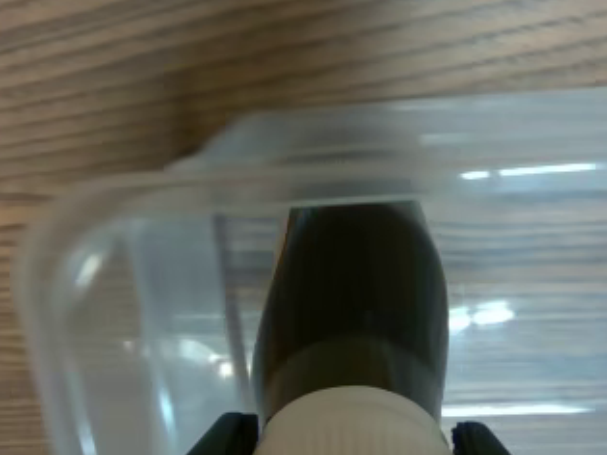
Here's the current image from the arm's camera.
Not the pixel distance, the real one: how far is the spot at (315, 68) from the spot at (428, 101)? Report lengths in centimeters. Answer: around 3.5 cm
How far back from the lens is the spot at (197, 367)? Report lengths in centimeters. Answer: around 22.4 cm
At what distance from the camera does the spot at (428, 101) appear? Report lengths in centimeters. Answer: around 18.3 cm
For this image, determine the depth of the spot at (141, 292). Report lengths in centimeters. Answer: around 21.4 cm
For this image, determine the depth of the spot at (347, 442). Report lengths in centimeters. Answer: around 7.3 cm
Would you say the spot at (315, 68) sits under 40 cm away from the camera? True or false? Answer: true
